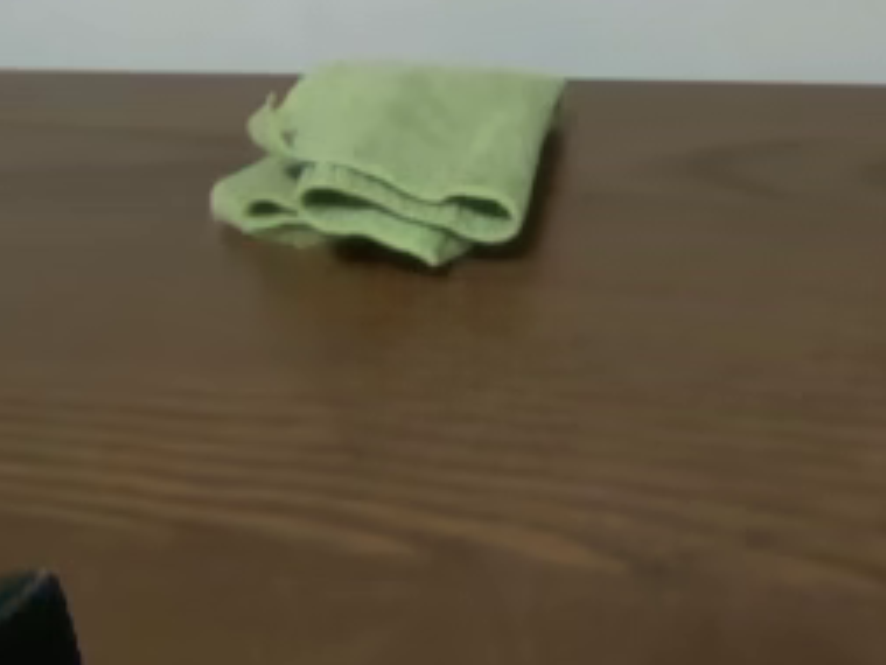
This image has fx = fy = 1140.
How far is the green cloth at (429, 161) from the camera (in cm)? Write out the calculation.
Real size: about 12.6 cm
Endpoints: (251, 135), (532, 176)
Apparent size = sqrt((532 - 251)^2 + (176 - 135)^2) = 284 px
Distance from the camera = focal length * real size / apparent size = 1140 * 12.6 / 284 = 50.6 cm
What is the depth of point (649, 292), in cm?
44.8
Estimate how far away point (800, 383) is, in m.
0.395
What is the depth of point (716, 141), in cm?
56.0
